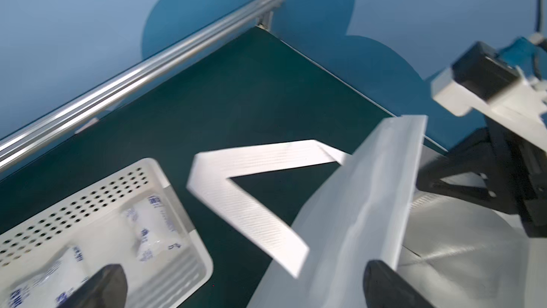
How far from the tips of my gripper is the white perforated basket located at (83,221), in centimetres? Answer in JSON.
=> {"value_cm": 43.4}
